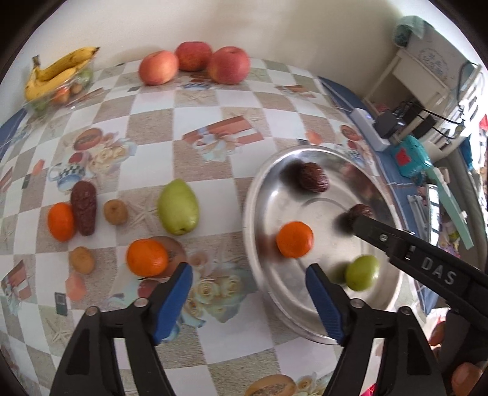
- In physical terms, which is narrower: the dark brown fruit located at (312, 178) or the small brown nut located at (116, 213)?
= small brown nut
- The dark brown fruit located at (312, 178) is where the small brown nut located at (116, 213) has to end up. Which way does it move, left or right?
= right
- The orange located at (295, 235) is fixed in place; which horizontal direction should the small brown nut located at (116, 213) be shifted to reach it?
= right
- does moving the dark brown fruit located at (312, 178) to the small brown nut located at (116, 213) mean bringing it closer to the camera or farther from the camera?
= closer
